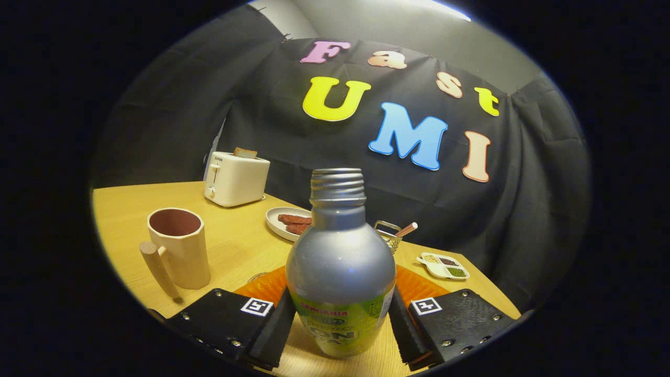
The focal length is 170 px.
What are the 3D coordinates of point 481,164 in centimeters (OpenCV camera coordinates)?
(68.1, -16.9, 60.0)

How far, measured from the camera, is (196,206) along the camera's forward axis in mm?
368

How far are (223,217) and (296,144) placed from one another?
49.2 centimetres

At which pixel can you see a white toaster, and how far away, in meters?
[235,179], 0.426 meters

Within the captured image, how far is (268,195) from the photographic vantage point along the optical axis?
64.5 centimetres

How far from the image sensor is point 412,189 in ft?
2.177

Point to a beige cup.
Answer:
(180, 245)

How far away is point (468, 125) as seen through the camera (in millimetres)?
602

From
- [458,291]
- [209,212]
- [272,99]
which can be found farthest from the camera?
[272,99]

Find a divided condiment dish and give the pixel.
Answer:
(445, 266)

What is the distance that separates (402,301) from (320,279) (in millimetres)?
53

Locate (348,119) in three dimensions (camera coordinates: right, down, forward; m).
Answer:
(0.042, -0.378, 0.681)

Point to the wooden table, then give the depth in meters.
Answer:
(235, 245), 0.272 meters

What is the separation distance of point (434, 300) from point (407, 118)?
2.554 feet

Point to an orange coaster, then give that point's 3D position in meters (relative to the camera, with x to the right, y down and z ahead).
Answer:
[264,286], at (-0.049, 0.069, 0.091)

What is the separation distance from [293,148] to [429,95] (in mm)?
736

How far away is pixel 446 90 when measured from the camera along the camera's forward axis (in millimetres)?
607

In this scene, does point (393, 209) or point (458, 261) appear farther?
point (393, 209)

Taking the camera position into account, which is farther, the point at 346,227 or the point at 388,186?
the point at 388,186

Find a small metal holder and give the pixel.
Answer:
(390, 236)

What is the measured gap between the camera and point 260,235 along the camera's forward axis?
34.5 centimetres

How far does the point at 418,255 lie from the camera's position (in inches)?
18.62

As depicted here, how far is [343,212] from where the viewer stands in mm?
82
